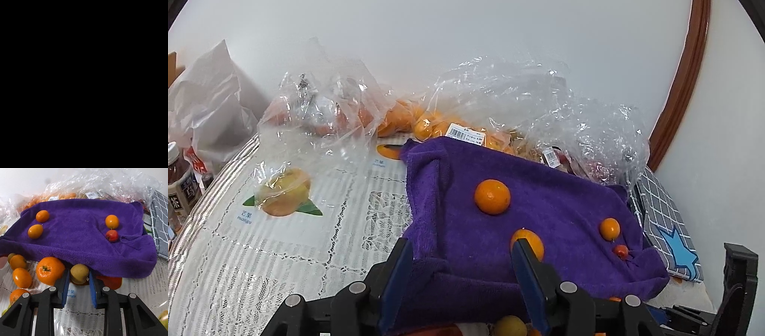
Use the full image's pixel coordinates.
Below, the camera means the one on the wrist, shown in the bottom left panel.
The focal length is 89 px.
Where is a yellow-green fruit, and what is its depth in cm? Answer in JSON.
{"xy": [79, 274], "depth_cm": 10.8}
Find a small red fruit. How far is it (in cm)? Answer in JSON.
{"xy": [111, 236], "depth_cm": 15.0}
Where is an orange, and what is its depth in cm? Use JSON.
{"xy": [111, 221], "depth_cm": 16.9}
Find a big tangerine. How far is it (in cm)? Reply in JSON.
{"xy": [49, 271], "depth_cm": 10.4}
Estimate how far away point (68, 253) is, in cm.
11.4
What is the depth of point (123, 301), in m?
0.06
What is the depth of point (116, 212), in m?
0.22
